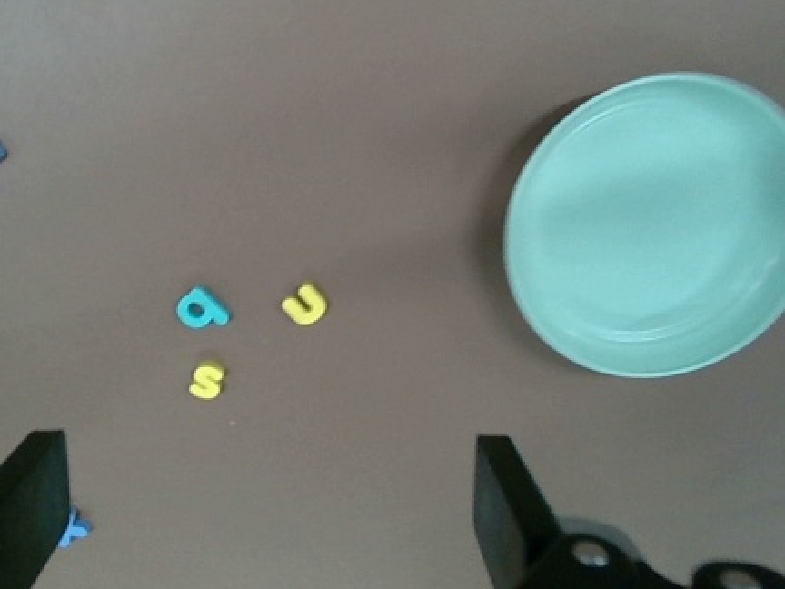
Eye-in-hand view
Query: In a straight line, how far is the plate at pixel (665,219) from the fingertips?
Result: 15.0 in
